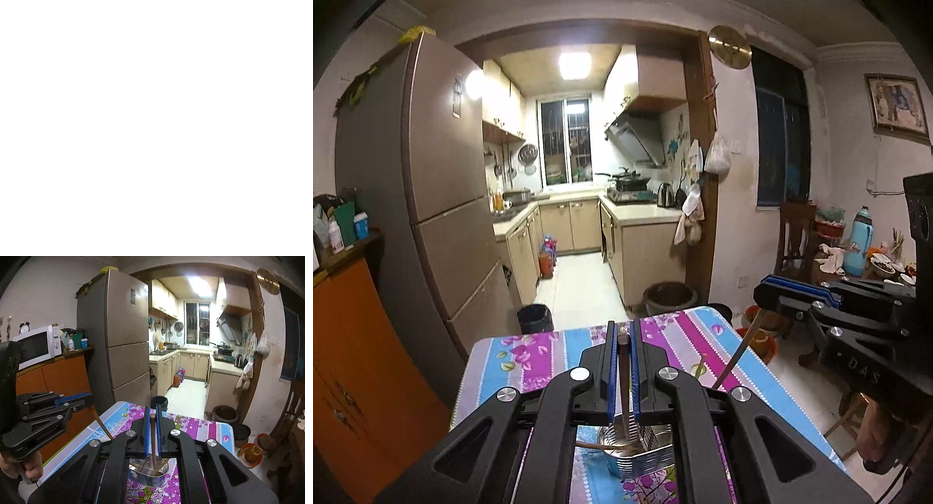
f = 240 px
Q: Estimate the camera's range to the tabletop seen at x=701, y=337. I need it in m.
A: 0.61 metres
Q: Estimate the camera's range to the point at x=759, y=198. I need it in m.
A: 1.48 metres
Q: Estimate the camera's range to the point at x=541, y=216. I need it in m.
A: 2.85 metres
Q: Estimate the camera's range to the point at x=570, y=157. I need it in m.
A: 3.17 metres
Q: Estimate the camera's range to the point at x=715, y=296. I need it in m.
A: 1.65 metres
